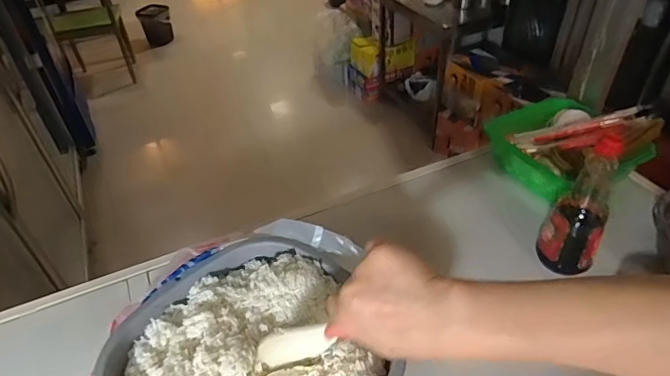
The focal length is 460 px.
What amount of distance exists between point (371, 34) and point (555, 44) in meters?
1.04

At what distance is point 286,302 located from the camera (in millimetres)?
485

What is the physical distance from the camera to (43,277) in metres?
1.23

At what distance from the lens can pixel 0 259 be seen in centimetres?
112.6

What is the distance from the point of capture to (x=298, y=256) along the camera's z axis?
1.742ft

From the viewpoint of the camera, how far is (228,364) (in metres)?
0.42

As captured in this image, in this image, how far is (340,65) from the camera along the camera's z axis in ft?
8.82

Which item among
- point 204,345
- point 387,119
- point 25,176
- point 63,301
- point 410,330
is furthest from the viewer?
point 387,119

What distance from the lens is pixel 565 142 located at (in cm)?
74.7

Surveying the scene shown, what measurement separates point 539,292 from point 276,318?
28.0 cm

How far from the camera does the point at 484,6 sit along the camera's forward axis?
204.1 cm

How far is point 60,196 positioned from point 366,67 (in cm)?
163.9

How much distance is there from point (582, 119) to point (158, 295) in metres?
0.70

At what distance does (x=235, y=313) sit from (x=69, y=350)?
0.844 ft

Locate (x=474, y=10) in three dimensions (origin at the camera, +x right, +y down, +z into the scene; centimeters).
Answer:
(64.6, -82.0, 208.7)

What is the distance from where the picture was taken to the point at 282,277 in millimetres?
497

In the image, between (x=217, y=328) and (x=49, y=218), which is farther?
(x=49, y=218)

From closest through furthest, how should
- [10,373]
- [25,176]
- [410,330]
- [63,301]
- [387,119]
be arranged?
[410,330]
[10,373]
[63,301]
[25,176]
[387,119]

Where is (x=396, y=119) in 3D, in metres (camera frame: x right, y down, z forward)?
(0.340, -0.377, 2.487)

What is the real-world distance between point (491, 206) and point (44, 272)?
3.803 feet

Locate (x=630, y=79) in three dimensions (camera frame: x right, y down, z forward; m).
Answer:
(1.039, -0.381, 1.575)

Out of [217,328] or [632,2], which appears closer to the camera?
[217,328]

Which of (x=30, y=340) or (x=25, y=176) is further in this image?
(x=25, y=176)
